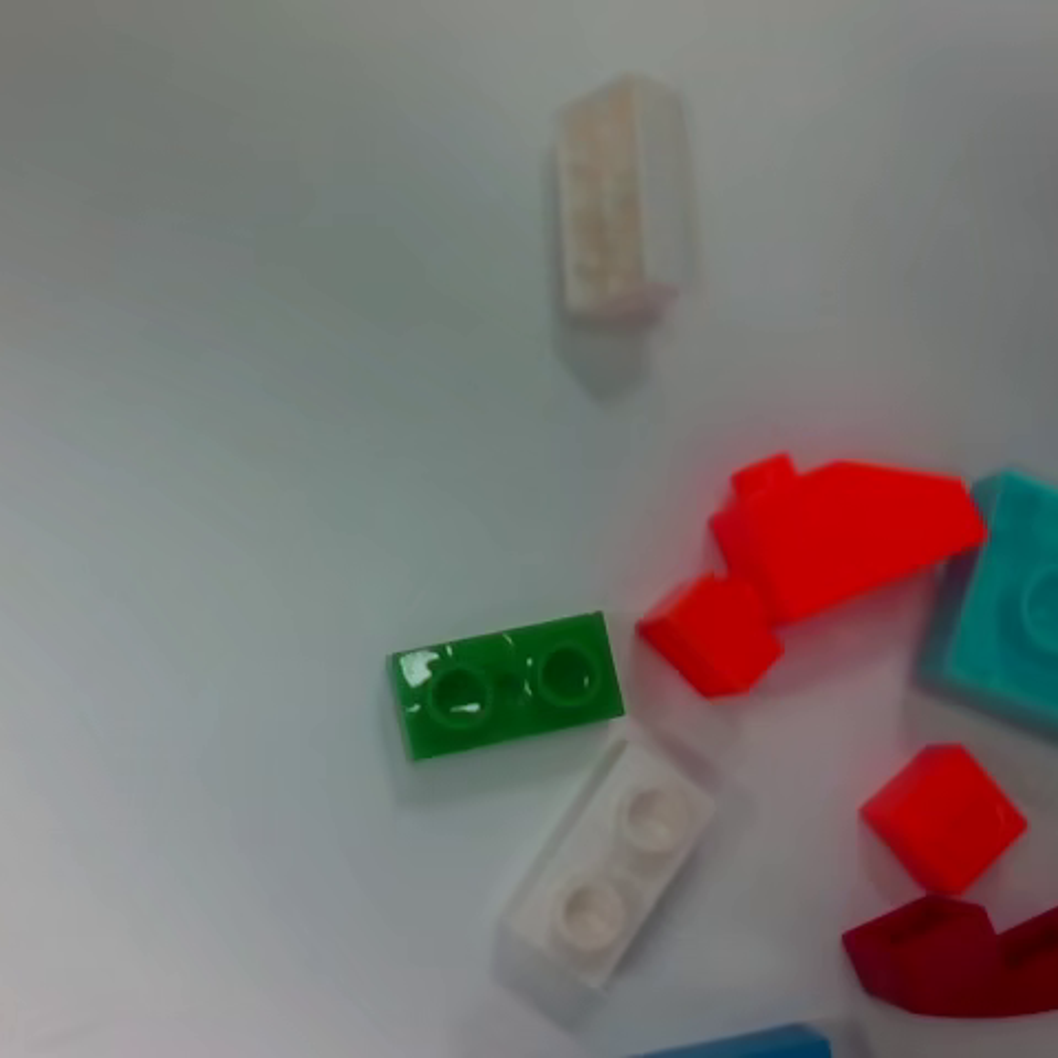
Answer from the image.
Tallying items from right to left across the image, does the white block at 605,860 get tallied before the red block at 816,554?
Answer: No
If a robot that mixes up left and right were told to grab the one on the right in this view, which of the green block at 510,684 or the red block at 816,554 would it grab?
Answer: The green block
